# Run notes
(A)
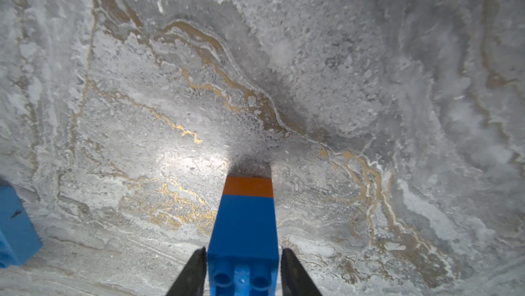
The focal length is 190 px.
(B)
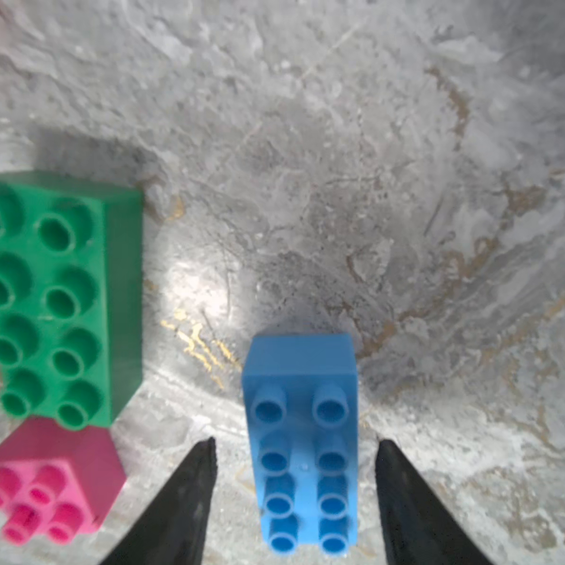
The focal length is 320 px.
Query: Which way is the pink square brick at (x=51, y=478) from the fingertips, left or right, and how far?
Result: That's 3.1 inches to the left.
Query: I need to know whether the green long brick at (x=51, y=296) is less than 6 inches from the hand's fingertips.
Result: yes
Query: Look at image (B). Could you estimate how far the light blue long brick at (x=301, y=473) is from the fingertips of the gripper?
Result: Roughly 0.2 inches.
